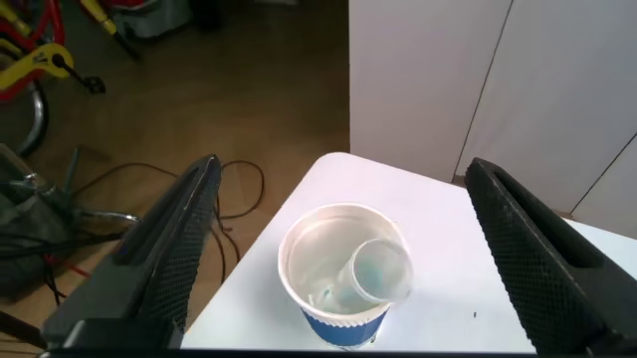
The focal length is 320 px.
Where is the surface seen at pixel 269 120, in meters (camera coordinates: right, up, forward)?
(-0.234, 0.309, 1.747)

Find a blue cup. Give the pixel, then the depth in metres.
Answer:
(343, 331), 0.195 metres

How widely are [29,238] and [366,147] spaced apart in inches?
47.42

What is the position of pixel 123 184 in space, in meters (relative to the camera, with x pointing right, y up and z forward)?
(-0.904, -0.032, 1.535)

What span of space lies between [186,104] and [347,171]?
182.7cm

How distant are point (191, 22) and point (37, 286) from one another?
2.450 m

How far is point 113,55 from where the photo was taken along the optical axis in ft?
8.273

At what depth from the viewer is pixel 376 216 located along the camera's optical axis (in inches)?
8.11

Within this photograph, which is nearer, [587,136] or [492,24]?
[492,24]

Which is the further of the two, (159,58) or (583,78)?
(159,58)

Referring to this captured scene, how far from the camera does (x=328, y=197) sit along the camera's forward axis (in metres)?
0.339

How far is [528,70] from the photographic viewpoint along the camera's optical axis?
85.5 cm

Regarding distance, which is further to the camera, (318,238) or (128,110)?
(128,110)

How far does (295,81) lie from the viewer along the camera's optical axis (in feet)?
6.567

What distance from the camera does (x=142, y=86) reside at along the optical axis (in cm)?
216.0

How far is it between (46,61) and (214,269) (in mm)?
1680

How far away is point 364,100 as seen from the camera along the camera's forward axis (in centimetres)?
104.6

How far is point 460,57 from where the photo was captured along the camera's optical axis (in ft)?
2.934
